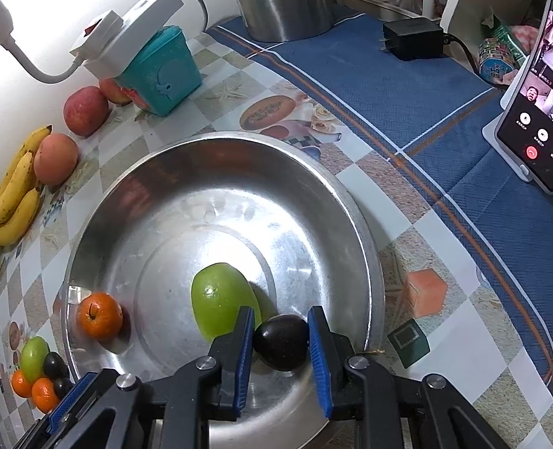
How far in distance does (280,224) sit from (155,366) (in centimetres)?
13.8

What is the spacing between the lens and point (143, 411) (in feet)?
0.185

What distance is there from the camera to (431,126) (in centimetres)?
18.6

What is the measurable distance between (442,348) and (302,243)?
0.113 m

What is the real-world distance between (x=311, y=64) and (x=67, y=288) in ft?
1.046

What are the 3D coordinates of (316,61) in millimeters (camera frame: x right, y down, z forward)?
(43, -182, 248)

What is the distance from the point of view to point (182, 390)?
6.1cm

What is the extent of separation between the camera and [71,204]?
0.807 ft

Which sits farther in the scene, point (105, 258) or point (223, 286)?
point (105, 258)

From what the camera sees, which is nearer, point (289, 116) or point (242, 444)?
point (242, 444)

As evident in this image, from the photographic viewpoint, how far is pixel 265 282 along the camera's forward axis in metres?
0.164

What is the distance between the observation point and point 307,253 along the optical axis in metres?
0.163

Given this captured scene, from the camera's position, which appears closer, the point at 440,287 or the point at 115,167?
the point at 440,287

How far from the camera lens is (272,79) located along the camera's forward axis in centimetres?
24.3

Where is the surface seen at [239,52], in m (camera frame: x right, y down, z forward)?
(-0.049, -0.229, 0.289)

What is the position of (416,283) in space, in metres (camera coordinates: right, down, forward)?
(0.086, 0.035, 0.141)

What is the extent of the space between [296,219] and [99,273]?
6.72 inches

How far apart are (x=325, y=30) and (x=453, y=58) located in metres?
0.171

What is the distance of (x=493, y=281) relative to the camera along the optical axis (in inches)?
5.02

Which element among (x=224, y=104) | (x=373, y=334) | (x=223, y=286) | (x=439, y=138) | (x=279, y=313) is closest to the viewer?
(x=373, y=334)

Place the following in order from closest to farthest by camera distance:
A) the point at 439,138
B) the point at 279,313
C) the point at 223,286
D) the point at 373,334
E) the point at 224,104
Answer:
1. the point at 373,334
2. the point at 223,286
3. the point at 279,313
4. the point at 439,138
5. the point at 224,104

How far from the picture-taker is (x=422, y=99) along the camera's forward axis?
200 mm

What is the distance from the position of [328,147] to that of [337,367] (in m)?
0.161
